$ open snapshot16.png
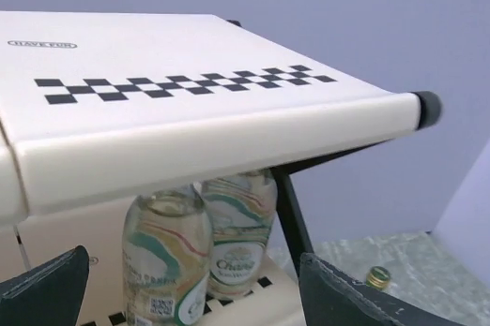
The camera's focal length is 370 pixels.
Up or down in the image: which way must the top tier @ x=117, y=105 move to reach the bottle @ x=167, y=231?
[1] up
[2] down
2
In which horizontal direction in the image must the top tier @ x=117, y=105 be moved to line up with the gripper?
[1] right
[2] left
1
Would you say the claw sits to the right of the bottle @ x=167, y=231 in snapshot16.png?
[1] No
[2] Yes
2
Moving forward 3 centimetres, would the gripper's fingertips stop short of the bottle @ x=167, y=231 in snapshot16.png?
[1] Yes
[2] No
1
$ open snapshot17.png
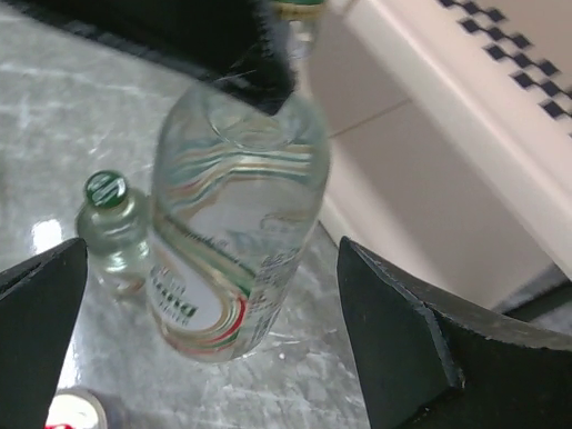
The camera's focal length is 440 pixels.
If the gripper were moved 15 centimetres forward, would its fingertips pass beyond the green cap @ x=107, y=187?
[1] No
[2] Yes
2
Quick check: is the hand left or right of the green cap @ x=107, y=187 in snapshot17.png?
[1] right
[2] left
1
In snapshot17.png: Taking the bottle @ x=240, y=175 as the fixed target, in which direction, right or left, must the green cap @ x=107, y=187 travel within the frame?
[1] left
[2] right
2
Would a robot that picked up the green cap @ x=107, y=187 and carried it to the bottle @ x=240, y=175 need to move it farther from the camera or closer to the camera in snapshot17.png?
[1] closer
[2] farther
1
